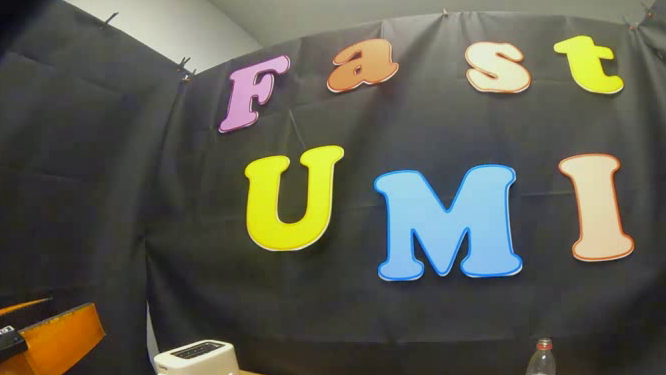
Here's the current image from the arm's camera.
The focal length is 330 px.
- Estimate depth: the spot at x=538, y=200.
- 0.642 m.
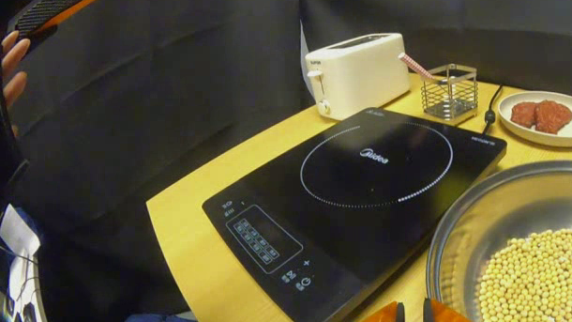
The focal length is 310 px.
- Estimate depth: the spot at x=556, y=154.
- 0.315 m.
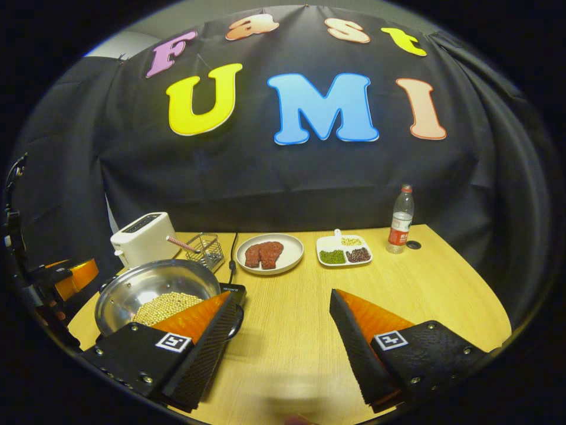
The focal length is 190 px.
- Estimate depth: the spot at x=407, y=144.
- 0.510 m.
